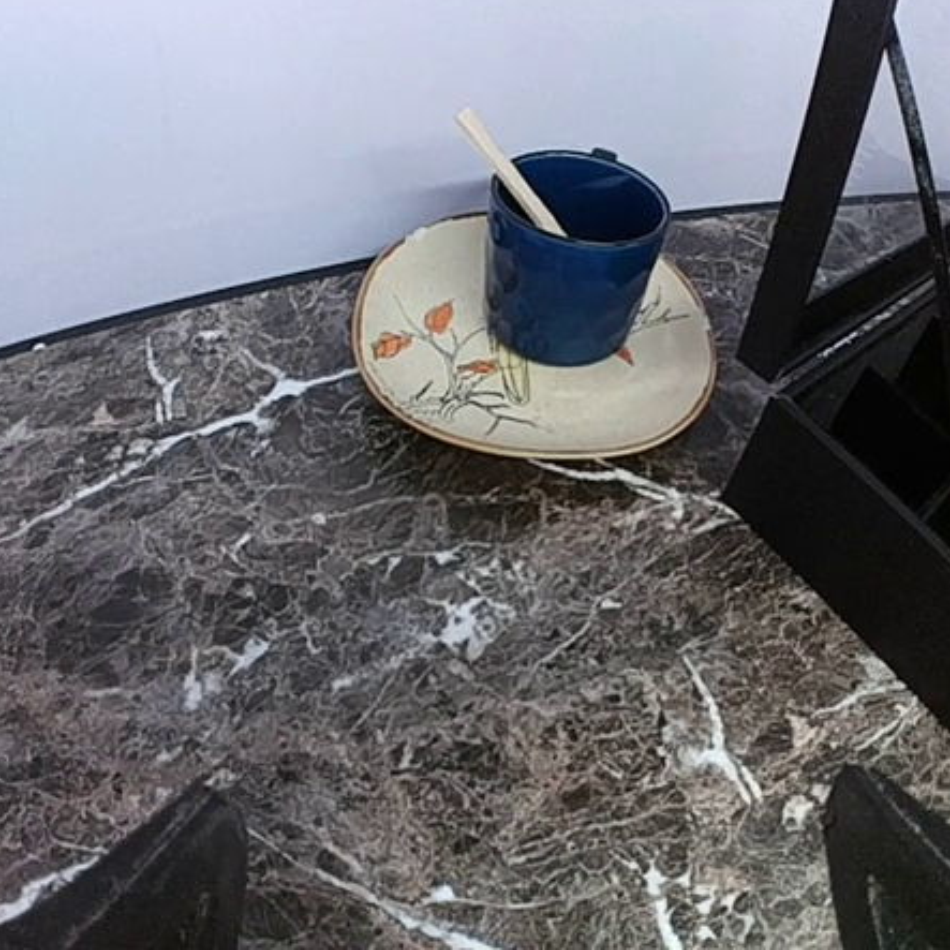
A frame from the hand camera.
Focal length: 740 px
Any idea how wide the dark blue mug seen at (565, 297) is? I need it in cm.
Somewhere near 8.3 cm.
